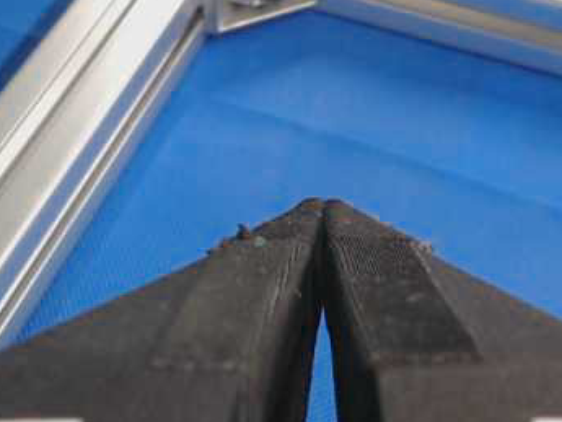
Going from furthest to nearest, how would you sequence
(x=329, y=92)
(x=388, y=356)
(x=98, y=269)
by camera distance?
(x=329, y=92), (x=98, y=269), (x=388, y=356)

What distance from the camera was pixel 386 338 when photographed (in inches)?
3.44

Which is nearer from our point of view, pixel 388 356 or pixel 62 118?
pixel 388 356

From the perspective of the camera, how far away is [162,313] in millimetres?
95

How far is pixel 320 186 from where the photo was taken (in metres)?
0.291

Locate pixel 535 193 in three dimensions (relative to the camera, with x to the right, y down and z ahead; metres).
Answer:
(0.071, -0.005, 0.290)

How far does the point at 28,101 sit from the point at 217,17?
7.2cm

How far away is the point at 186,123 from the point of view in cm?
30.6

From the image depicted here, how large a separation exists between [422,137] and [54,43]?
0.110 m

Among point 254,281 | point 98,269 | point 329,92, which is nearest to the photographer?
point 254,281

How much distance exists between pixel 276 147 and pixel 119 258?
5.8cm

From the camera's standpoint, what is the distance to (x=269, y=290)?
104 mm

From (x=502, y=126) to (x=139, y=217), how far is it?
111mm

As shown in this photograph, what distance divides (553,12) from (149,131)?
0.124 meters

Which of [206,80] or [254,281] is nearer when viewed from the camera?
[254,281]

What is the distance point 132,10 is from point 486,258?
0.127 m

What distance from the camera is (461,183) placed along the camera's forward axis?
0.960ft

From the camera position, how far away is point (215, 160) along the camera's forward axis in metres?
0.297

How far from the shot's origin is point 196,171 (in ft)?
0.964

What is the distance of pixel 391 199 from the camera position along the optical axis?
28.9 cm

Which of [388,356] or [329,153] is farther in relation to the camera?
[329,153]

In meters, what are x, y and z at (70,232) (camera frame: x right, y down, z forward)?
(-0.055, 0.006, 0.273)

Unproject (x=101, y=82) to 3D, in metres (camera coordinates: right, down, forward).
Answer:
(-0.049, -0.036, 0.287)
